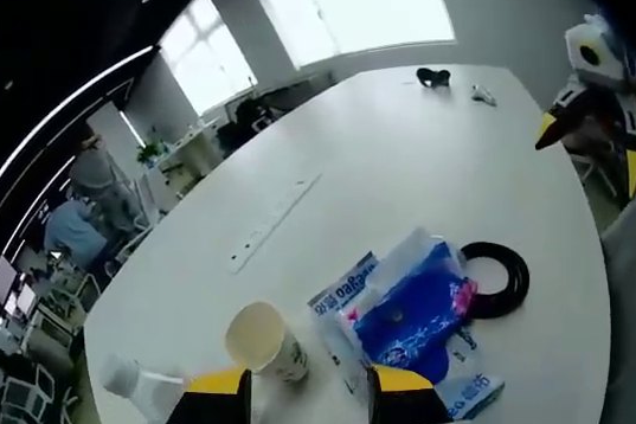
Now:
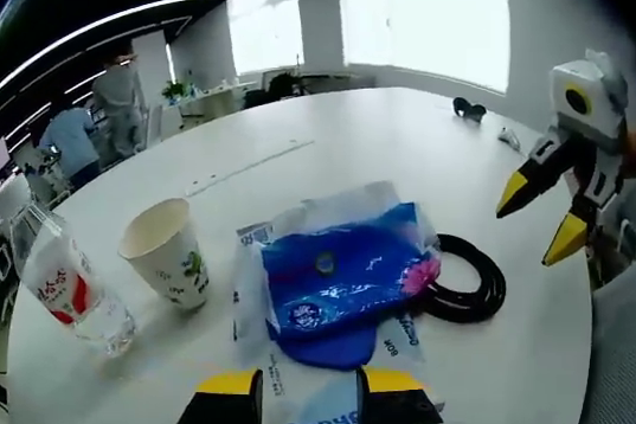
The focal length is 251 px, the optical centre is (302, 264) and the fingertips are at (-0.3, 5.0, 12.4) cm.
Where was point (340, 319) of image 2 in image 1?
[421, 351]
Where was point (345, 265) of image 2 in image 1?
[410, 310]
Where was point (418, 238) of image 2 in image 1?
[455, 267]
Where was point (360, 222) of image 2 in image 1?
[411, 273]
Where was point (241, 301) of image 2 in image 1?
[342, 363]
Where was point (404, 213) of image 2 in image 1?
[440, 252]
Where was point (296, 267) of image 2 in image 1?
[379, 327]
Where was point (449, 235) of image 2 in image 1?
[471, 243]
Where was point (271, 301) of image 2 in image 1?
[369, 358]
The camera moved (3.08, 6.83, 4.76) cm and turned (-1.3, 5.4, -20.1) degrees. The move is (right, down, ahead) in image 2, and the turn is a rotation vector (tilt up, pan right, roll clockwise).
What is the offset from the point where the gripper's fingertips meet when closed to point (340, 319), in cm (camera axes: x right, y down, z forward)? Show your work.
In image 1: (421, 351)
Lens distortion: too large to triangulate
Depth by eye ≈ 16.6 cm
Right of the camera ≈ 2.6 cm
Down from the camera ≈ 3.8 cm
Offset = (right, down, depth) - fingertips = (2.6, 3.8, 16.6) - (-0.3, 5.0, 12.4) = (2.9, -1.2, 4.2) cm
Is that point where the fingertips would close? no
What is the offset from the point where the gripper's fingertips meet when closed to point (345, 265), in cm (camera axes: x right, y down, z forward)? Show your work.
In image 1: (410, 310)
Lens distortion: too large to triangulate
Depth by eye ≈ 18.8 cm
Right of the camera = (x - centre x) * depth / focal length = (345 - 302) * 18.8 / 251 = 3.2 cm
Down from the camera = (y - centre y) * depth / focal length = (265 - 264) * 18.8 / 251 = 0.1 cm
Offset = (right, down, depth) - fingertips = (3.2, 0.1, 18.8) - (-0.3, 5.0, 12.4) = (3.5, -4.9, 6.4) cm
Is that point where the fingertips would close? no
